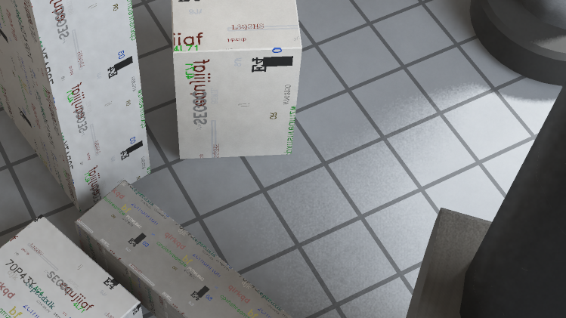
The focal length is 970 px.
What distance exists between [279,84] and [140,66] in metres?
0.149

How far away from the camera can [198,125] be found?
0.643 meters

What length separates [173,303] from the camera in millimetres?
568

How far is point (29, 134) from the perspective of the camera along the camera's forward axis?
0.657 m

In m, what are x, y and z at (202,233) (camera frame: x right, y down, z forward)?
(-0.053, 0.049, 0.642)

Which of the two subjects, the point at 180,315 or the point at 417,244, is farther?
the point at 417,244

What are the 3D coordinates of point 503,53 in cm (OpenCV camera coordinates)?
(16.3, -7.8, 72.4)

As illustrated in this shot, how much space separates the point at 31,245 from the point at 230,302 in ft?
0.429

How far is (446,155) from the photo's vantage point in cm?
68.8

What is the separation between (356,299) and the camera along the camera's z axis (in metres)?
0.620

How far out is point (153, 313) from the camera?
0.604 m

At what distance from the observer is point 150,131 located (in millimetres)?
686

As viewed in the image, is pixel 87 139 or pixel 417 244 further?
pixel 417 244

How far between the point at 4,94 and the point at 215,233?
173 millimetres

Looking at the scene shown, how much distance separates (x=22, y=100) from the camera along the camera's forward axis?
0.620 metres

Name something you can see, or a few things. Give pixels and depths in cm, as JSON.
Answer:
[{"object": "box", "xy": [235, 65], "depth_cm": 59.5}]

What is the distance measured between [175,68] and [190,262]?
11.8 cm
